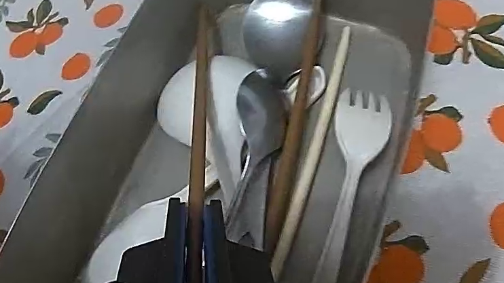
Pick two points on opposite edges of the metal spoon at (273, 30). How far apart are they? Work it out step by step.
True span ≈ 3.4 cm
Opposite edges: (242, 23), (306, 38)
Span in pixels = √((306 − 242)² + (38 − 23)²) = 66 px
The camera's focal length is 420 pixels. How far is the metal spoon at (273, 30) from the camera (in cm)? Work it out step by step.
Depth = focal length × true span / span in pixels = 420 × 3.4 / 66 = 21.6 cm
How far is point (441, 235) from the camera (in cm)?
14.8
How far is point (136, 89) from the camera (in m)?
0.194
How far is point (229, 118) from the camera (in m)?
0.178
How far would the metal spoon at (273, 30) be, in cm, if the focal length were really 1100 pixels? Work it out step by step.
Depth = focal length × true span / span in pixels = 1100 × 3.4 / 66 = 56.7 cm
